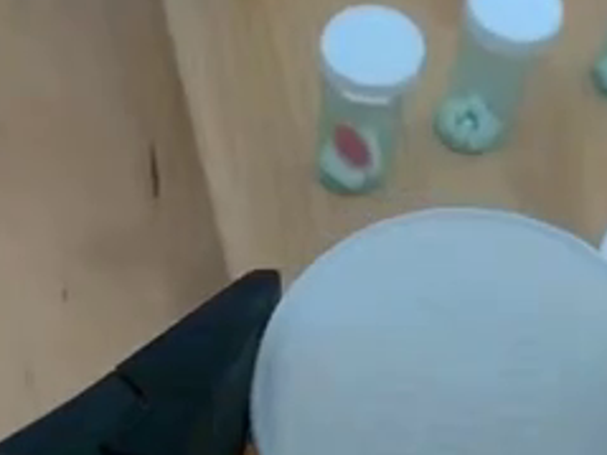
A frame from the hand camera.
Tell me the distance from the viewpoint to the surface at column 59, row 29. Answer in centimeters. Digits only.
34
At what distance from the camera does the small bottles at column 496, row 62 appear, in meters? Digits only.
0.22
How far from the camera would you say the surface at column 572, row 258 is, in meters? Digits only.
0.09
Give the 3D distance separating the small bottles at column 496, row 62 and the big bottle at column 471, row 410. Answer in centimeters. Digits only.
15
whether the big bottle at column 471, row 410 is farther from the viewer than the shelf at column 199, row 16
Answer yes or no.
no
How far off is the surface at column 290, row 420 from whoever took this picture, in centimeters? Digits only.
9
